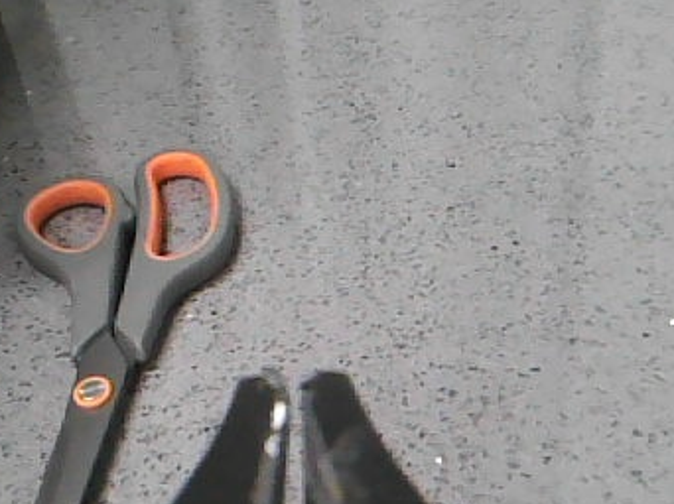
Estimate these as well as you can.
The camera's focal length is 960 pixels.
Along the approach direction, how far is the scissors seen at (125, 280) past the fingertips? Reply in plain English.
The scissors seen at (125, 280) is 18.5 centimetres ahead.
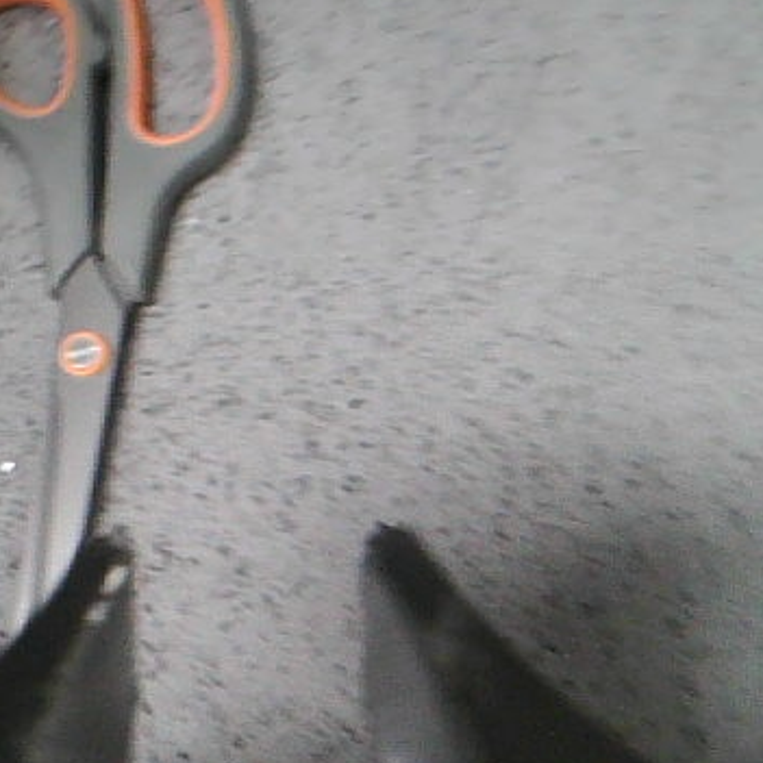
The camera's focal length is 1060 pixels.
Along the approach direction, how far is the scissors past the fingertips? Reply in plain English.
The scissors is 15.0 centimetres ahead.
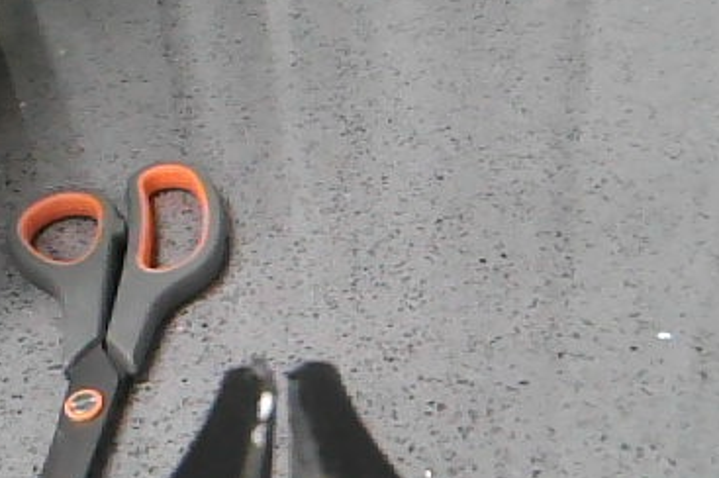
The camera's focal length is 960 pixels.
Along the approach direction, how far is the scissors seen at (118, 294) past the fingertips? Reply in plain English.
The scissors seen at (118, 294) is 17.6 centimetres ahead.
